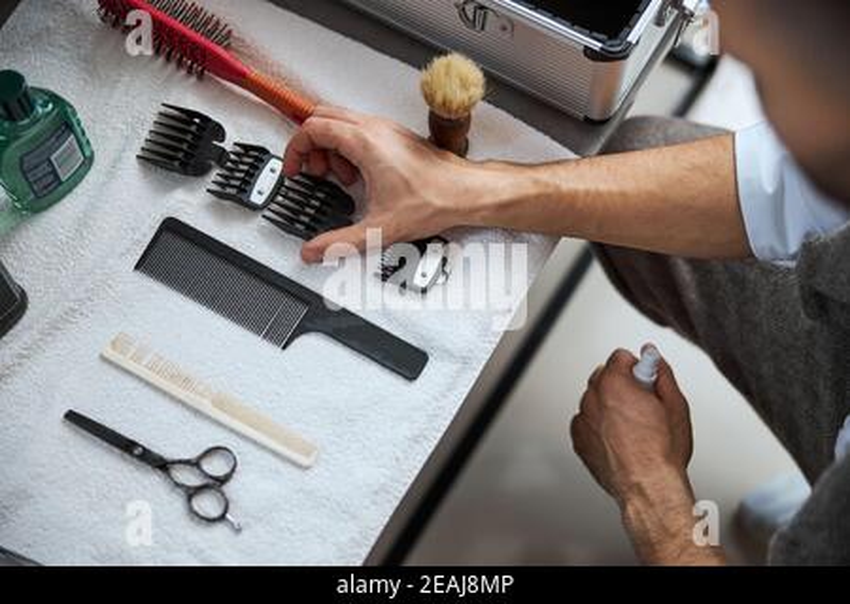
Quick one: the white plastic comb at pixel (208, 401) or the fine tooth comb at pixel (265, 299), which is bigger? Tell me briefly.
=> The fine tooth comb.
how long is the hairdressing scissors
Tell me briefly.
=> It measures roughly 0.5 ft.
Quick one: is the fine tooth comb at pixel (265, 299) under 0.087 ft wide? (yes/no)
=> No.
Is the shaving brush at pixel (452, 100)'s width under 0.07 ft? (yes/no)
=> No.
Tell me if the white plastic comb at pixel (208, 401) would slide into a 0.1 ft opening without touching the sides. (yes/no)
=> Yes.
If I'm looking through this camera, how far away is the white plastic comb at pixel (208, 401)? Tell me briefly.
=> I'd estimate 4.3 ft.
